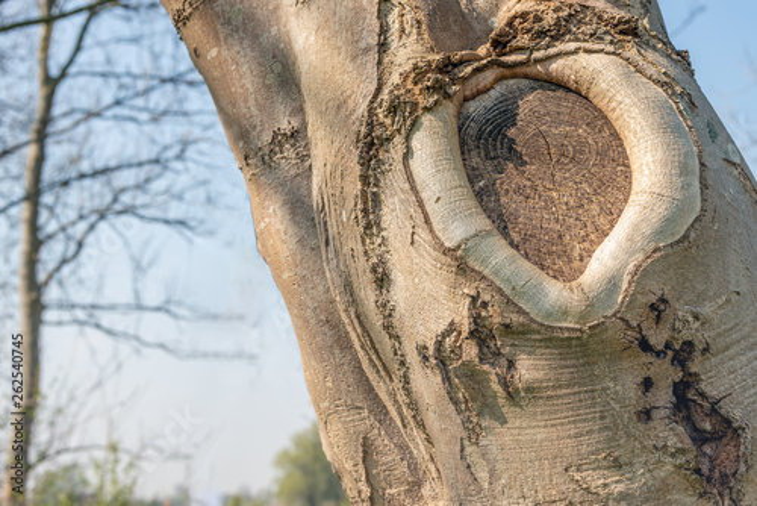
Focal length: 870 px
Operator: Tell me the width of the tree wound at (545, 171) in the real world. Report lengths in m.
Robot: 0.127 meters
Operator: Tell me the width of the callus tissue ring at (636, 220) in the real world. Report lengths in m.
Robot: 0.216 meters
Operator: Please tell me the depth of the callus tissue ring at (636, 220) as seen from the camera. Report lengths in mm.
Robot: 681 millimeters
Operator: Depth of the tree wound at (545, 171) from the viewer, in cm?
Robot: 72.6 centimeters
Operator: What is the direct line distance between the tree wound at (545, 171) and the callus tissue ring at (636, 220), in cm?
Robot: 8.7 centimeters
